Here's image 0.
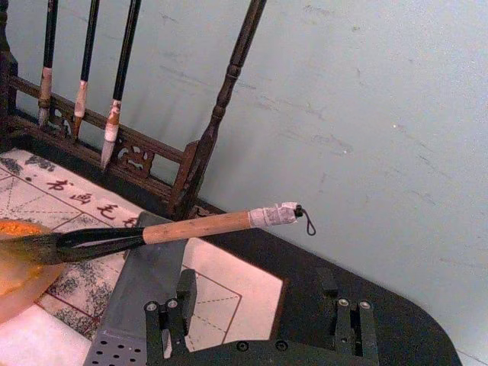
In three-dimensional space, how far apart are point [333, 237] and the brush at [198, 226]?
274 millimeters
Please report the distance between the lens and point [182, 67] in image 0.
403 millimeters
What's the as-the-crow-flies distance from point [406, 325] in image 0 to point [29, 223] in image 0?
439 millimeters
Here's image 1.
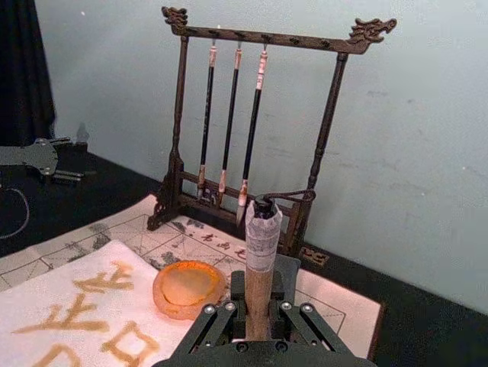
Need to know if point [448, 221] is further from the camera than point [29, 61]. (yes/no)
no
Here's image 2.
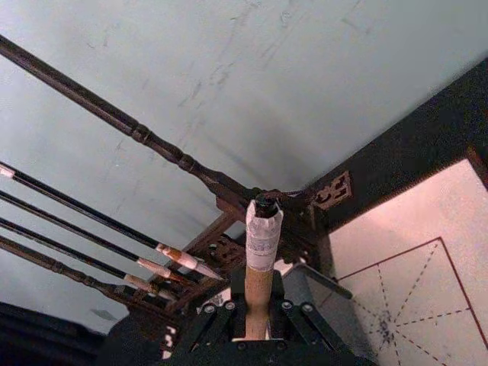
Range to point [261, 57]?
285 millimeters
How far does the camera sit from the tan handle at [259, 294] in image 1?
135 millimeters
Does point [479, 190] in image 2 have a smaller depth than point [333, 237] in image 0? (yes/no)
yes
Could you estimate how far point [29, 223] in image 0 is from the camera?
277 millimeters
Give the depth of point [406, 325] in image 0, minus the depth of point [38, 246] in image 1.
-94 millimeters
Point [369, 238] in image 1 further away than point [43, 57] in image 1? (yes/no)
no
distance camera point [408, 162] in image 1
457 millimeters
